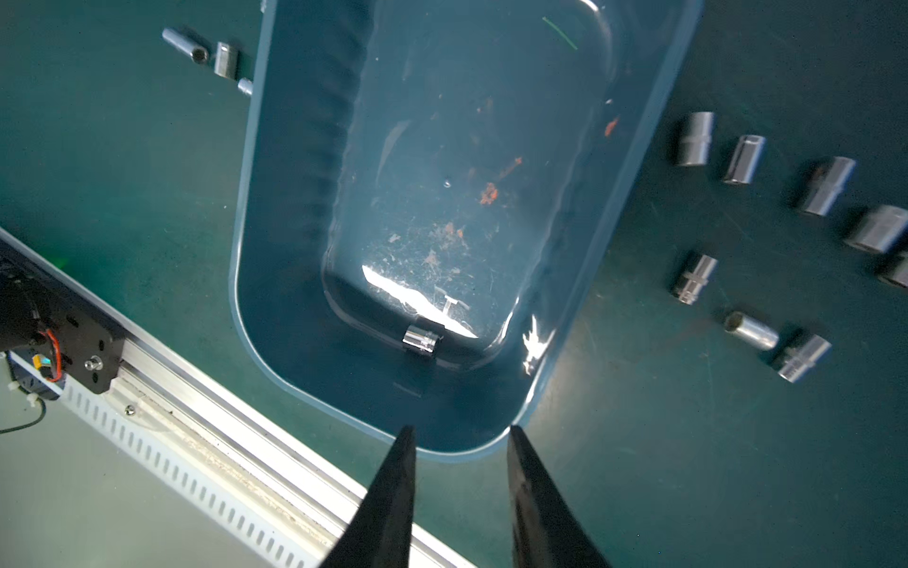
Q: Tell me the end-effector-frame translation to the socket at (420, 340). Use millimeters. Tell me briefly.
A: Move 21 mm left, 38 mm down and 104 mm forward.
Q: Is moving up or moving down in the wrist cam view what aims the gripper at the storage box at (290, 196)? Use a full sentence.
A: In the wrist camera frame, the gripper points at the storage box at (290, 196) by going up.
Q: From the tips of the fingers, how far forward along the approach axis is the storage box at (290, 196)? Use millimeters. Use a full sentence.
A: Along where the gripper points, the separation between its tips and the storage box at (290, 196) is 108 mm.
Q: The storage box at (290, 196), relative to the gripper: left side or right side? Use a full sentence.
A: In this image, the storage box at (290, 196) sits on the gripper's left.
